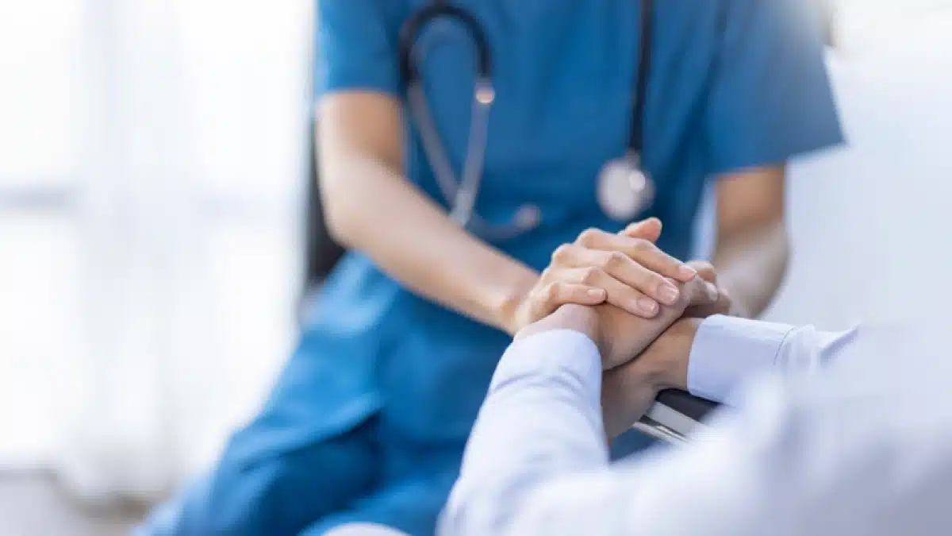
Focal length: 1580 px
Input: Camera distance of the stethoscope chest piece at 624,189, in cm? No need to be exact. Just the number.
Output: 109
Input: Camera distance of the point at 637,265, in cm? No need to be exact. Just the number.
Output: 91
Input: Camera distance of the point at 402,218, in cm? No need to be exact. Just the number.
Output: 115
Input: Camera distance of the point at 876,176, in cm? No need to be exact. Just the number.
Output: 89
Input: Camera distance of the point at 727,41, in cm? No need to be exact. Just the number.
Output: 110
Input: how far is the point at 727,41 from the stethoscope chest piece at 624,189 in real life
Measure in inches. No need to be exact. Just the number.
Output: 5
